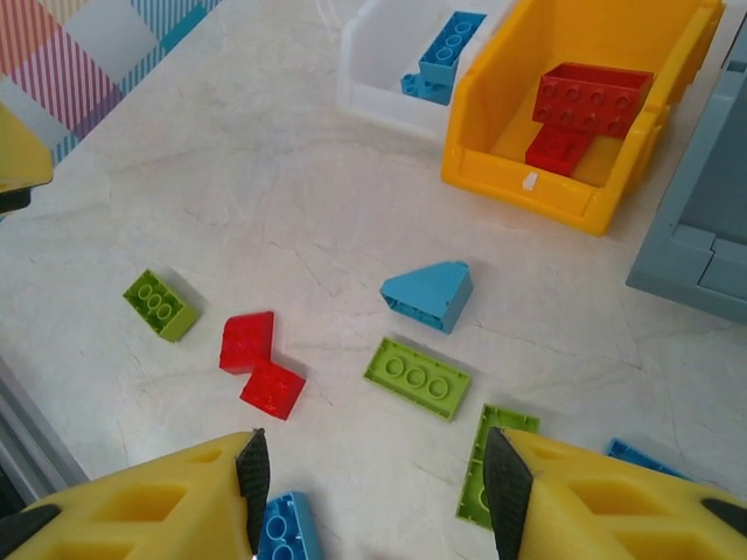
Relative to the camera, the long red block at pixel (273, 387) sits at a depth of 31.2 cm.
In reality, the long red block at pixel (273, 387) is 3.6 cm wide.
The real-world distance between the long red block at pixel (273, 387) and the blue brick at pixel (432, 294) is approximately 12.5 cm.
